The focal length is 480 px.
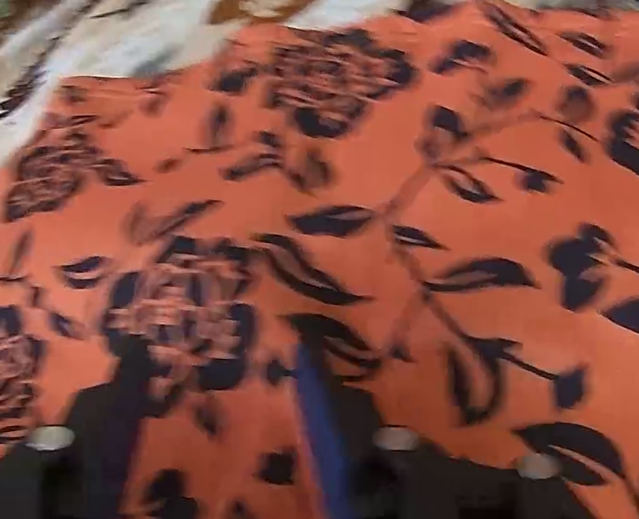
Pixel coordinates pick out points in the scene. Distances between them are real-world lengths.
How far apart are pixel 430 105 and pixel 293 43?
0.090 meters

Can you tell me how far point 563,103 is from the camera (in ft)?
0.552

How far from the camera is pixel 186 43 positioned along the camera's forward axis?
0.323 metres

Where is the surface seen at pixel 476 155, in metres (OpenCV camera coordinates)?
(0.059, -0.036, 0.168)

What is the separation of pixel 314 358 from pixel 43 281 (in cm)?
15.4

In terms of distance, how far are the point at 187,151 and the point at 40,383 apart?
5.03 inches

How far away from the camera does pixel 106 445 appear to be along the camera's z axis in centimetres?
7.8

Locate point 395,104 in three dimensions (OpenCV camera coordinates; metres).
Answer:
(0.034, -0.064, 0.195)

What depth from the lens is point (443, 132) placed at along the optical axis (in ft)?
0.588

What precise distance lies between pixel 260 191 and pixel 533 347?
4.52 inches

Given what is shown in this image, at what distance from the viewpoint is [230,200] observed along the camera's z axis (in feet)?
0.606

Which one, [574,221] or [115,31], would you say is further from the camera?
[115,31]

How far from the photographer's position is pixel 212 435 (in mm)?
141

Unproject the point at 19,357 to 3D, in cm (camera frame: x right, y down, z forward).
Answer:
(-13.2, 4.7, 18.4)

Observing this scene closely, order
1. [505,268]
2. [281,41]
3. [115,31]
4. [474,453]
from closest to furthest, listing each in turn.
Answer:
[474,453] → [505,268] → [281,41] → [115,31]

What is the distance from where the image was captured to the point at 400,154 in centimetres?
18.0

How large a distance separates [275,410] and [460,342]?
5.7 cm

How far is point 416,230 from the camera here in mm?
160

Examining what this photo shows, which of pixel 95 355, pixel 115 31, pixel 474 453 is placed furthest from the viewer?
pixel 115 31

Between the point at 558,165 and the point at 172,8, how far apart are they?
0.345 metres

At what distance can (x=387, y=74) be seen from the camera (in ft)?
0.670

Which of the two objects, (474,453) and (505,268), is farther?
(505,268)
